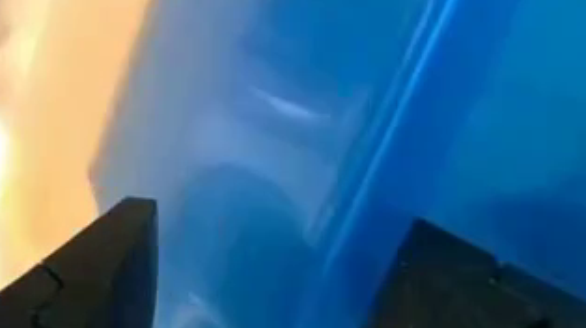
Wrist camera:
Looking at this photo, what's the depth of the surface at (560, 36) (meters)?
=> Approx. 0.132 m
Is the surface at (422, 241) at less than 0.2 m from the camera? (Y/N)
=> Y
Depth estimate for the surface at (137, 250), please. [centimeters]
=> Approx. 8.1 cm
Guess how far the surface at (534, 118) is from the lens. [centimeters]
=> Approx. 13.4 cm
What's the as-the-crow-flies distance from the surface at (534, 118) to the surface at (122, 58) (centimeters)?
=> Approx. 17.3 cm
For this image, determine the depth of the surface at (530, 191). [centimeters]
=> Approx. 13.4 cm
